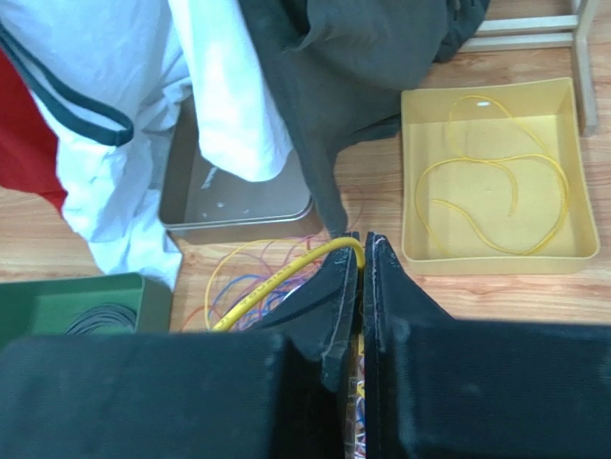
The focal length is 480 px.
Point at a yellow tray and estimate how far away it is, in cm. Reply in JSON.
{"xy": [469, 184], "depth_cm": 55.0}
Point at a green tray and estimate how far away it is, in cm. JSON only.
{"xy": [29, 308], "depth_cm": 58.8}
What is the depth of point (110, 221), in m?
0.524
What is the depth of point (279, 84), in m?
0.332
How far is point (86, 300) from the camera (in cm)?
58.1
